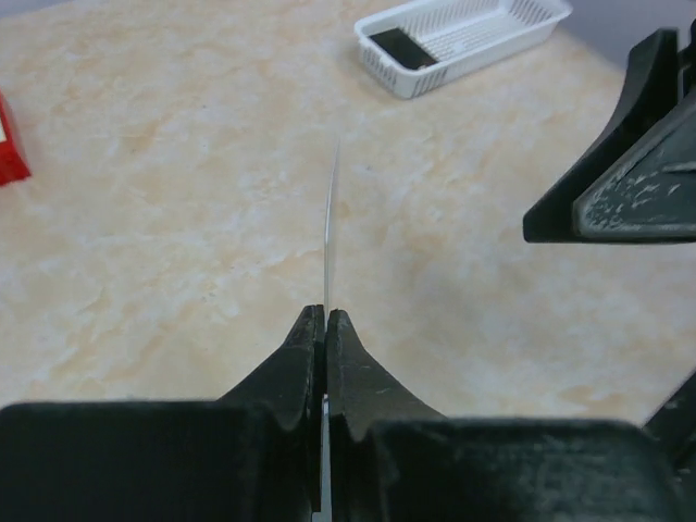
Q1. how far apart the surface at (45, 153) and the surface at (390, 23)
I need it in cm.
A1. approximately 39.0 cm

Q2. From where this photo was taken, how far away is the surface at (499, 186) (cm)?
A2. approximately 46.3 cm

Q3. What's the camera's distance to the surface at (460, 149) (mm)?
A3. approximately 484 mm

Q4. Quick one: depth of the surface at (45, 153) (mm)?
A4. approximately 413 mm

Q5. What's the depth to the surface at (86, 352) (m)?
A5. approximately 0.325 m

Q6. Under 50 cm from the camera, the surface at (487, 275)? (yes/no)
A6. yes

